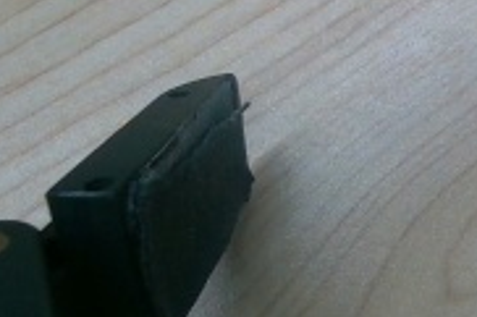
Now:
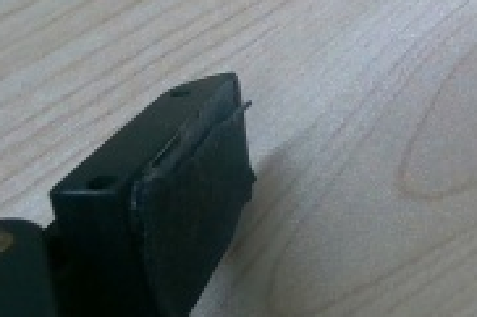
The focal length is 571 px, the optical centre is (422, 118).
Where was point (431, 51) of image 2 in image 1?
[383, 202]
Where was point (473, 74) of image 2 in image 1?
[428, 233]
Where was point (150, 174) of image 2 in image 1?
on the gripper
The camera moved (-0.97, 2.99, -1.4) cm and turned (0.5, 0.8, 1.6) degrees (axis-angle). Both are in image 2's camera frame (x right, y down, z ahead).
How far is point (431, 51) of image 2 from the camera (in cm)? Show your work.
Match in image 1: (383, 202)
Lens distortion: small
Without the rotation = (383, 202) rotated by (-0.5, -0.8, -1.6) degrees = (377, 208)
Parallax in y = 208 − 51 = 157 px
Pixels from centre = 208 − 118 = 90 px
Depth = (focal length × move down − pixels from centre × move ahead) ÷ parallax = (571 × 2.99 − 90 × (-1.4)) ÷ 157 = (1707.29 − (-126)) ÷ 157 = 1833.29 ÷ 157 = 11.7 cm
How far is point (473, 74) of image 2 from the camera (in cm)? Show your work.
Match in image 1: (428, 233)
Lens distortion: small
Without the rotation = (428, 233) rotated by (-0.5, -0.8, -1.6) degrees = (423, 238)
Parallax in y = 238 − 74 = 164 px
Pixels from centre = 238 − 118 = 120 px
Depth = (focal length × move down − pixels from centre × move ahead) ÷ parallax = (571 × 2.99 − 120 × (-1.4)) ÷ 164 = (1707.29 − (-168)) ÷ 164 = 1875.29 ÷ 164 = 11.4 cm
